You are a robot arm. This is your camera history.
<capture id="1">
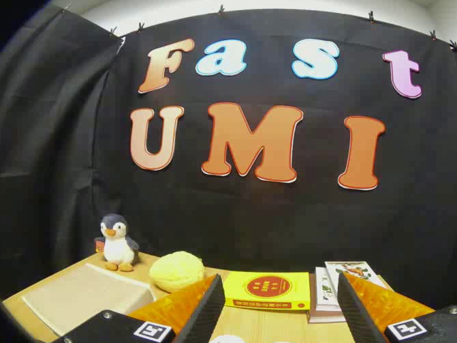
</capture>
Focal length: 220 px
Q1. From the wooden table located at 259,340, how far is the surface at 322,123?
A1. Around 0.800 metres.

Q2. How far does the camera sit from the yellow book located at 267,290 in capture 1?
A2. Approximately 0.523 metres.

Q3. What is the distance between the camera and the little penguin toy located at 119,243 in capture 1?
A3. About 0.683 metres.

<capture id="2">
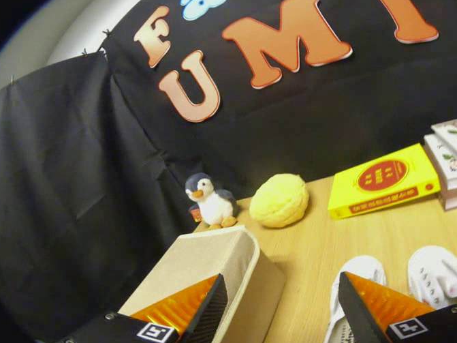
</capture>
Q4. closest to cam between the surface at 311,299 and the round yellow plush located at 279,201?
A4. Going with the surface at 311,299.

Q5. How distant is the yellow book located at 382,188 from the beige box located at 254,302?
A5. I'd say 0.372 metres.

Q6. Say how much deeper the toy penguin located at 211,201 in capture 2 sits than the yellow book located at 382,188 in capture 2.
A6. Around 0.341 metres deeper.

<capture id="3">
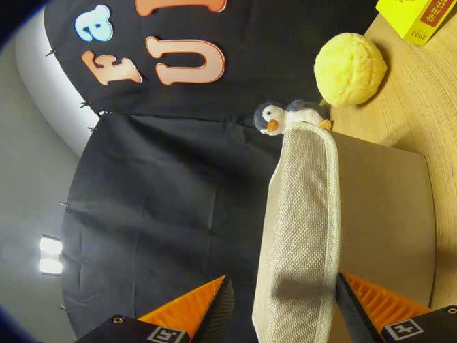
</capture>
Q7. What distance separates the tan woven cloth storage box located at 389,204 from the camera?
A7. Somewhere near 0.163 metres.

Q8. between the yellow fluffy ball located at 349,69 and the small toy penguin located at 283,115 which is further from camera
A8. Probably the small toy penguin.

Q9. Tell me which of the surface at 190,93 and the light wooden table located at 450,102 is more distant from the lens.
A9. the surface at 190,93

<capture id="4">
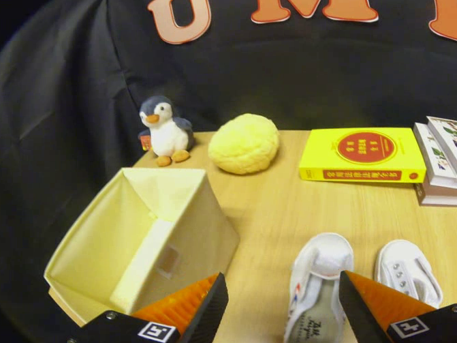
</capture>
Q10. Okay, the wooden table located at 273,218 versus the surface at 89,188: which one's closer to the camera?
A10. The wooden table located at 273,218 is closer.

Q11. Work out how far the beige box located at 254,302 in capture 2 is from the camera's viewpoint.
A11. The depth is 0.287 metres.

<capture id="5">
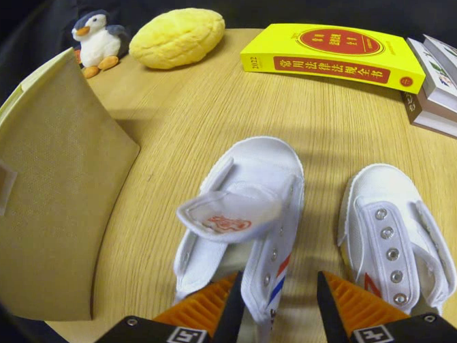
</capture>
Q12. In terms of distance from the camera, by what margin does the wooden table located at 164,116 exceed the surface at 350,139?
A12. Looks like 0.069 metres.

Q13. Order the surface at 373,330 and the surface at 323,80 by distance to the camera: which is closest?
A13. It's the surface at 373,330.

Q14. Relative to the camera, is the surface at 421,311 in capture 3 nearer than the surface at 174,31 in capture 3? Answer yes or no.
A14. Yes.

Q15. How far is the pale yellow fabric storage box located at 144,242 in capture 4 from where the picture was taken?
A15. The depth is 0.427 metres.

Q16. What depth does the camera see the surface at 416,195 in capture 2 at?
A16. 0.338 metres from the camera.

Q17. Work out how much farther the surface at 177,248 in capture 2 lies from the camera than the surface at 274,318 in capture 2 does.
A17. Around 0.118 metres deeper.

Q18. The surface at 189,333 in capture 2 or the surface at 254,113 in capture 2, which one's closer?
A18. Should be the surface at 189,333 in capture 2.

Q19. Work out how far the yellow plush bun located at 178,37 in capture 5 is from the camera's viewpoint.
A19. About 0.282 metres.

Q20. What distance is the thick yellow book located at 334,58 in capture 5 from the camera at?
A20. About 0.235 metres from the camera.

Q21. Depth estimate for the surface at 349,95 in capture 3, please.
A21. The surface at 349,95 in capture 3 sits about 0.331 metres away.

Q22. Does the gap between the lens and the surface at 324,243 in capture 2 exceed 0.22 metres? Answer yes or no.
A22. Yes.

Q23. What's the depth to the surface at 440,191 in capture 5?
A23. 0.170 metres.

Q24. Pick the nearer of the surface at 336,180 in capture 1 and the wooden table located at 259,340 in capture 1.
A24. The wooden table located at 259,340 in capture 1, it seems.

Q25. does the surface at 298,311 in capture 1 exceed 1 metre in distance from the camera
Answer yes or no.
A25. No.

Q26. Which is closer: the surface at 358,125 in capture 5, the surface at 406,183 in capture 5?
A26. The surface at 406,183 in capture 5 is the nearer one.

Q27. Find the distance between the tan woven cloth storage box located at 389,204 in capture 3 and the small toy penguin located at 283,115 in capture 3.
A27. It's about 0.466 metres.

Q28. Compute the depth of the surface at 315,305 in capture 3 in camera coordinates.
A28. Estimated at 0.111 metres.

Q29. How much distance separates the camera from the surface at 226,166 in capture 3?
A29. 1.125 metres, roughly.

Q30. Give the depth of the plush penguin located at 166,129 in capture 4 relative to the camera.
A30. I'd estimate 0.624 metres.

